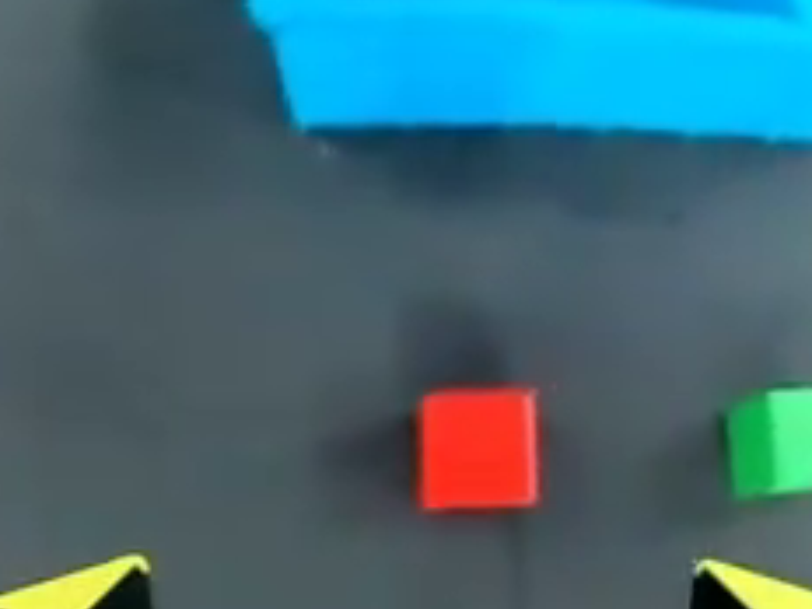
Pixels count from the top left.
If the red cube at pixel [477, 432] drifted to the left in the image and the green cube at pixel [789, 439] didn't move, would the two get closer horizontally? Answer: no
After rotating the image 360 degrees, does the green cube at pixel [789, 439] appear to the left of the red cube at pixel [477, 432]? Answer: no
